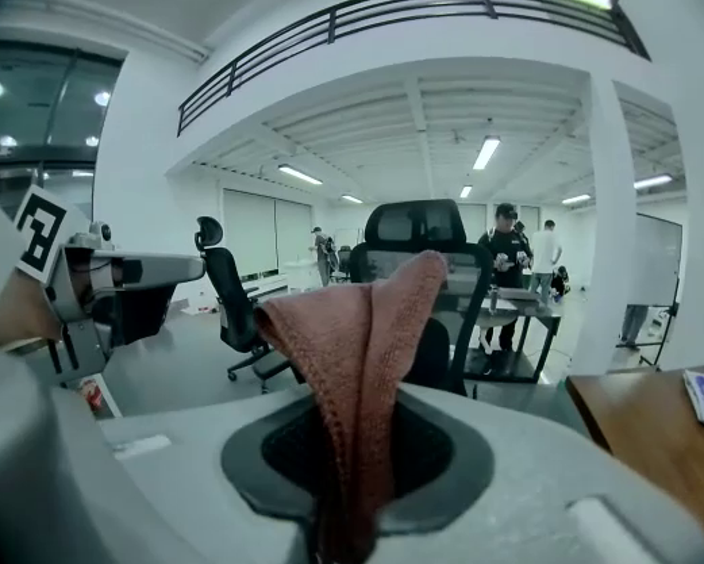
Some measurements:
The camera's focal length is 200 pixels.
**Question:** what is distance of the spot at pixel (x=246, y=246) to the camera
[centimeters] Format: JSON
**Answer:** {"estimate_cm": 444}

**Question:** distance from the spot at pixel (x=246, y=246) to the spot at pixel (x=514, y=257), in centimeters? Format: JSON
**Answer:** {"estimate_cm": 492}

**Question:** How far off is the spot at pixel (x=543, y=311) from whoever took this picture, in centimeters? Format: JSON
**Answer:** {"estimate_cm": 109}

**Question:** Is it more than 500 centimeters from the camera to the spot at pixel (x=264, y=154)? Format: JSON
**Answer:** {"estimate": false}

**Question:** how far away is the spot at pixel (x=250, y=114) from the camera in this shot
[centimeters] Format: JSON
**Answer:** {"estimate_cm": 157}

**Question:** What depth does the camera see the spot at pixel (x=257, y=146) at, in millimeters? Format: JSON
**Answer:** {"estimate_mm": 2723}

